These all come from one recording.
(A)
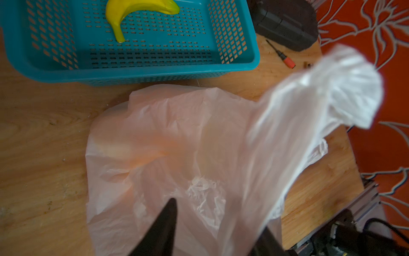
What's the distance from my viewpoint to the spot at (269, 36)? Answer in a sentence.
The spot at (269, 36) sits 44.8cm from the camera.
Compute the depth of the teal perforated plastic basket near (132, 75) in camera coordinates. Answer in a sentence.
The distance from the camera to the teal perforated plastic basket near (132, 75) is 19.2cm.
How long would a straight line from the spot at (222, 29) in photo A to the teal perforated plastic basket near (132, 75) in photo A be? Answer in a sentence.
The segment joining the spot at (222, 29) in photo A and the teal perforated plastic basket near (132, 75) in photo A has a length of 25.5cm.
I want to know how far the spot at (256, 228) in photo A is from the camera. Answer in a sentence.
Seen from the camera, the spot at (256, 228) in photo A lies at a depth of 6.8cm.
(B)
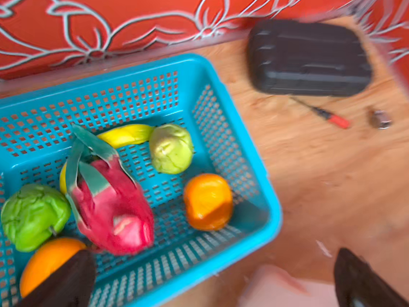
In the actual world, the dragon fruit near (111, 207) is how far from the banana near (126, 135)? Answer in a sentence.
The estimated distance from the banana near (126, 135) to the dragon fruit near (111, 207) is 12.1cm.
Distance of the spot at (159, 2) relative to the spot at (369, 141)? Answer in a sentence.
The estimated distance from the spot at (159, 2) to the spot at (369, 141) is 48.3cm.
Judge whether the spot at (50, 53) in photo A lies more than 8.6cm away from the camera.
yes
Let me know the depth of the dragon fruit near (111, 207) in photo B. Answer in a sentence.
The estimated depth of the dragon fruit near (111, 207) in photo B from the camera is 29.8cm.
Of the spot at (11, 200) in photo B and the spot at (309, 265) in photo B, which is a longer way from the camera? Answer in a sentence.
When the spot at (11, 200) in photo B and the spot at (309, 265) in photo B are compared by camera distance, the farther is the spot at (309, 265) in photo B.
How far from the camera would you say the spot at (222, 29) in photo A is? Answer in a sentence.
The range from the camera to the spot at (222, 29) in photo A is 34.6cm.
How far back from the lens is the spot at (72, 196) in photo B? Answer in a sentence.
The camera is separated from the spot at (72, 196) in photo B by 30.9cm.
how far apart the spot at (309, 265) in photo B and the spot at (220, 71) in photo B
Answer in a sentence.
As the crow flies, the spot at (309, 265) in photo B to the spot at (220, 71) in photo B is 35.7cm.
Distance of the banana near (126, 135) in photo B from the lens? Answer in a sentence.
Looking through the camera, the banana near (126, 135) in photo B is about 38.3cm away.
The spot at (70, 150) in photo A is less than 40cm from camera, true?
yes
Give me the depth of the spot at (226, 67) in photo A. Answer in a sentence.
The z-distance from the camera to the spot at (226, 67) in photo A is 25.1cm.
